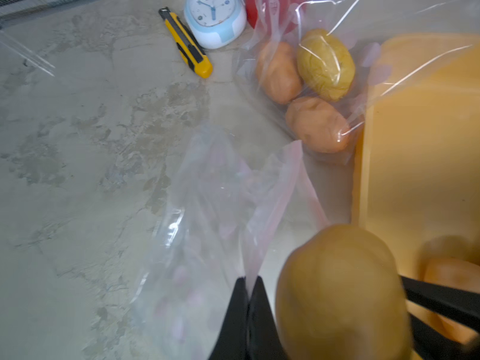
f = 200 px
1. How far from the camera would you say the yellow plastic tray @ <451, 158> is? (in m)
I'd estimate 0.285 metres.
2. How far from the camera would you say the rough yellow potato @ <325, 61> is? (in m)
I'd estimate 0.239 metres.
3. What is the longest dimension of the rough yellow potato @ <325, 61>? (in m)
Roughly 0.084 metres.
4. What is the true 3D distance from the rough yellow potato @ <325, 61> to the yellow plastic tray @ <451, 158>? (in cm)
Around 22.8 centimetres, point to point.
